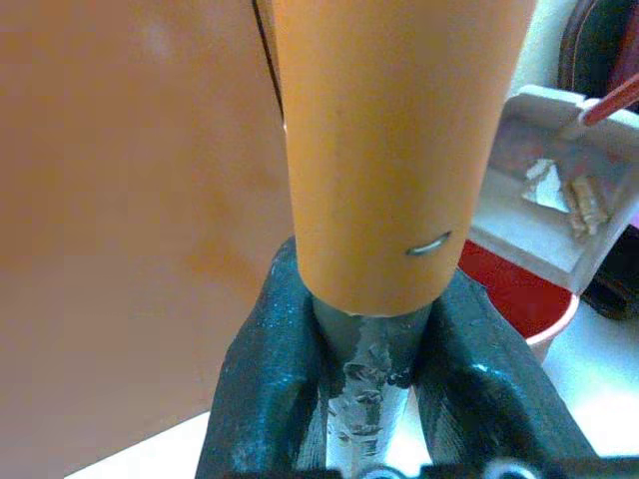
The surface at (328, 411): less than 0.036 meters from camera? Write 1 for yes and 0 for no.
Answer:
0
How far off is the surface at (132, 443) from whoever took this picture? Measure in m.
Answer:
About 0.897 meters
Which is nearest the camera out of the surface at (412, 270) and the surface at (330, 438)?
Answer:
The surface at (412, 270)
